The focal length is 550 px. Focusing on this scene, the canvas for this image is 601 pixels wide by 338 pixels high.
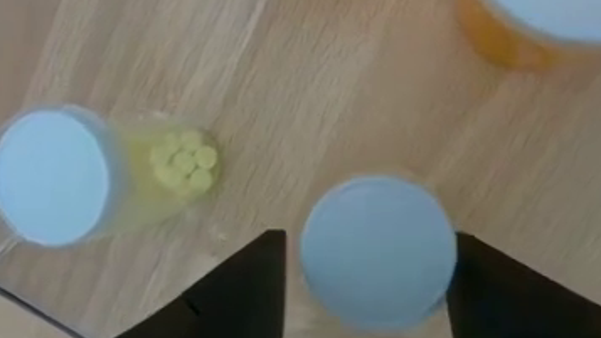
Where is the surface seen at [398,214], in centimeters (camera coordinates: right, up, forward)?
(1.6, -0.7, 8.8)

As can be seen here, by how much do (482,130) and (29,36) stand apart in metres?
0.18

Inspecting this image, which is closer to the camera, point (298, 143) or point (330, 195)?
point (330, 195)

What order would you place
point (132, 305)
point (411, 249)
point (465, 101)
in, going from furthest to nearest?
point (132, 305) → point (465, 101) → point (411, 249)

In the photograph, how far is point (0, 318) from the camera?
0.24 meters

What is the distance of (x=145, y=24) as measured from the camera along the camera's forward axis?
16.6 centimetres

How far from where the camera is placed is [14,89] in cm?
22.9

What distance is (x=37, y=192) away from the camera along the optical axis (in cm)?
10.5

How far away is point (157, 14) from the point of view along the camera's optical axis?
16.4cm

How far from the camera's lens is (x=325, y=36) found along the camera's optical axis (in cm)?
15.3

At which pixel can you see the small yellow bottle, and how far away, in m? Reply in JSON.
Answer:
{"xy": [379, 249], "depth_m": 0.089}

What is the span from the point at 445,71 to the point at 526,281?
8.0 cm

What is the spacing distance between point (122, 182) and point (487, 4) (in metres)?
0.07

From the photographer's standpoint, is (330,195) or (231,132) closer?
(330,195)

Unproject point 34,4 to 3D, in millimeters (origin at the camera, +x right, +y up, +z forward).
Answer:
(-108, 67, 224)

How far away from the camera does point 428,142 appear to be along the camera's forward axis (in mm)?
148

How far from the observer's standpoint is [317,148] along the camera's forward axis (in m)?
0.15
